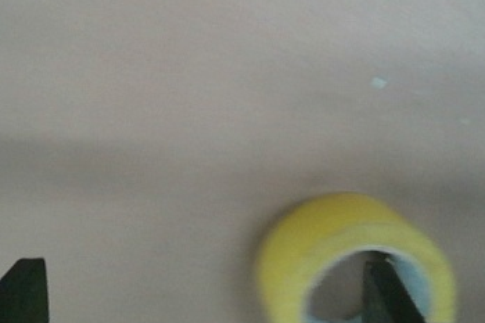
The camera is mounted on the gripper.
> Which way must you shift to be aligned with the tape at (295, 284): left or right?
right
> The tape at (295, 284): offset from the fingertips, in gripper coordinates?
right by 4.1 cm; down by 5.5 cm; forward by 12.3 cm
